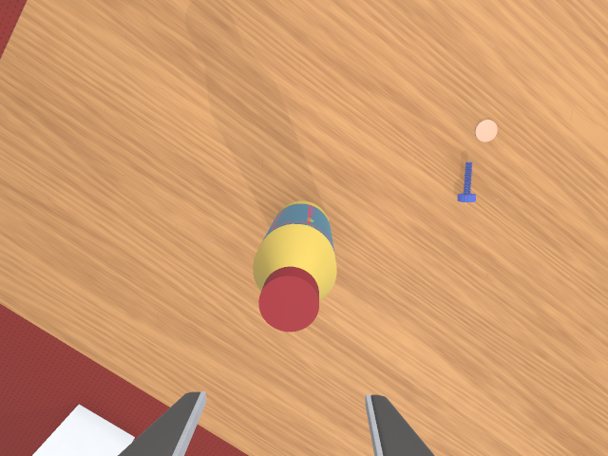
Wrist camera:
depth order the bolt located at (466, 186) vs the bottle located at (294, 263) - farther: the bolt
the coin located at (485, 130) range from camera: 29.2 centimeters
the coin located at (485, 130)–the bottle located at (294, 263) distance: 21.5 centimeters
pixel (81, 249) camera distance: 33.2 centimeters
